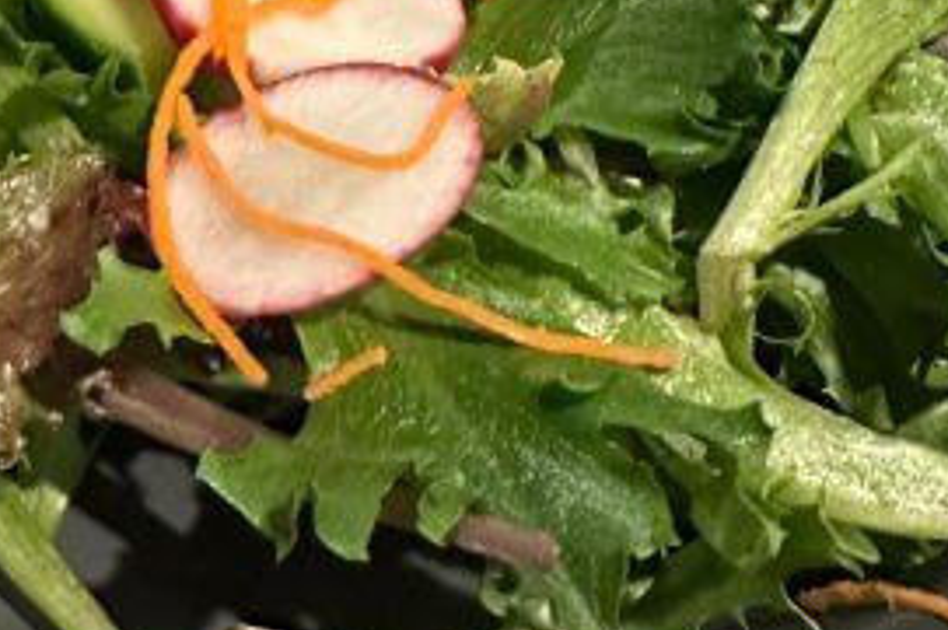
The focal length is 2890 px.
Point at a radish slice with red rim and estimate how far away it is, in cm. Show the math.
Pixel: (320, 187)
Opposite edges: (180, 260), (470, 110)
Size in the image = sqrt((470 - 180)**2 + (260 - 110)**2) = 326 px
Physical size ~ 3.4 cm
Distance = focal length * physical size / size in the image = 2890 * 3.4 / 326 = 30.1 cm
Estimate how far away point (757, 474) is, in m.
0.267
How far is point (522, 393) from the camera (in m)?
0.280
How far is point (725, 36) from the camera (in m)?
0.308
